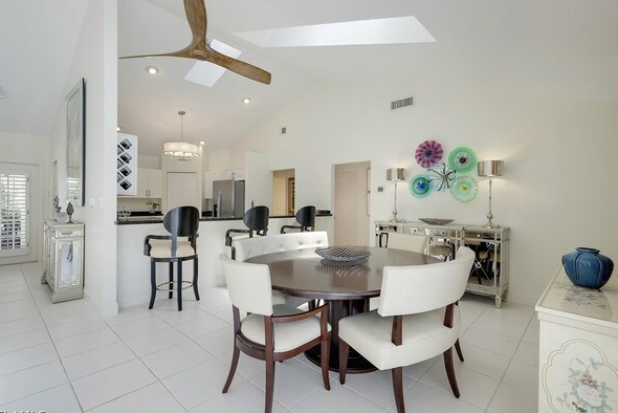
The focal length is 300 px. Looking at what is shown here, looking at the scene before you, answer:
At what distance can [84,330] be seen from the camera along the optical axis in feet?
9.18

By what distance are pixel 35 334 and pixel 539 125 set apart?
5.64 metres

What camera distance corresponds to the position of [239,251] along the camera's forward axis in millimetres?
2619

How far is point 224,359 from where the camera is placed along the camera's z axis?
2.34 metres

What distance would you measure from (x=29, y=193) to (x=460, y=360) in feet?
24.4

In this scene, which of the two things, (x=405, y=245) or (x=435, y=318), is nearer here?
(x=435, y=318)

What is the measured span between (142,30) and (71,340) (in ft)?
12.6

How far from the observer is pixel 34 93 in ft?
15.6

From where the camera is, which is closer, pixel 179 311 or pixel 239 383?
pixel 239 383

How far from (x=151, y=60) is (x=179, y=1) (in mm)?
1434

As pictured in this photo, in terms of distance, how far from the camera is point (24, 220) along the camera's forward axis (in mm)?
5665

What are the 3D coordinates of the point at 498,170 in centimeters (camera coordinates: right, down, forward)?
(232, -45, 373)

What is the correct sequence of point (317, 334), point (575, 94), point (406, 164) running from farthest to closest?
point (406, 164), point (575, 94), point (317, 334)

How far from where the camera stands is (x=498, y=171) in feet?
12.2

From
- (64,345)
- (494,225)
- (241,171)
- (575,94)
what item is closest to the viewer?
(64,345)

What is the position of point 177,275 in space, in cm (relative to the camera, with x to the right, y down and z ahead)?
(-155, 81, 357)

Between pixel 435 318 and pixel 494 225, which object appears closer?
pixel 435 318

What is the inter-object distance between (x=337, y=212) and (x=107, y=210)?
4300mm

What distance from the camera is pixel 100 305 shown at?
3.22 m

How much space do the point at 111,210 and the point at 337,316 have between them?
8.46ft

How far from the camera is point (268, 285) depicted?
1.63 metres

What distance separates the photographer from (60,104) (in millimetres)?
5130

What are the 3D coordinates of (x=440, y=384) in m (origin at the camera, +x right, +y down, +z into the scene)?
(0.88, 1.20, 2.07)
